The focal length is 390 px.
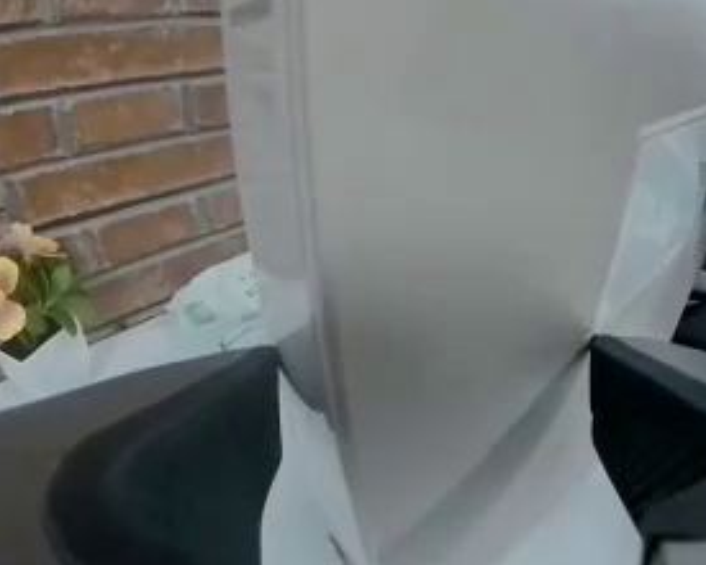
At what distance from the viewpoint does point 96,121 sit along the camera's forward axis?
315mm

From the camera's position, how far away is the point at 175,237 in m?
0.417

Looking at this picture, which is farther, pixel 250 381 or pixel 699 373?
pixel 250 381

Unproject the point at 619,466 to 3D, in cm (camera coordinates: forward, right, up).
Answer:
(7.5, 5.6, -4.5)

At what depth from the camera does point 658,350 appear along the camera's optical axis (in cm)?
7.1

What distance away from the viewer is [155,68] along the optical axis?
0.324 m

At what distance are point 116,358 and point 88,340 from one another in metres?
0.049

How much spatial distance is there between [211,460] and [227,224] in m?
0.409

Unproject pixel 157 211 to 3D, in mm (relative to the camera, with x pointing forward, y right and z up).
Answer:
(392, -204, 64)

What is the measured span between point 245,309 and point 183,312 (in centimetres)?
6.5

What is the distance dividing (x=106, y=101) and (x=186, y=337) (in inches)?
9.39

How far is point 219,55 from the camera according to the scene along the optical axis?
1.161 ft

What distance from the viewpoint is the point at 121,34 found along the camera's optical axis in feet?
0.949

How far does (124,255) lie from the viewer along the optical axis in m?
0.388

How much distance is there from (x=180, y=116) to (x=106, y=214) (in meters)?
0.120

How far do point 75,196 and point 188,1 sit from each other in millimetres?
215

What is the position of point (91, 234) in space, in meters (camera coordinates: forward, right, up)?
(0.357, -0.255, 0.032)

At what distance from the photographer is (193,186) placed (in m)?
0.406

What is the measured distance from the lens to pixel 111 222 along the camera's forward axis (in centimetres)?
36.6
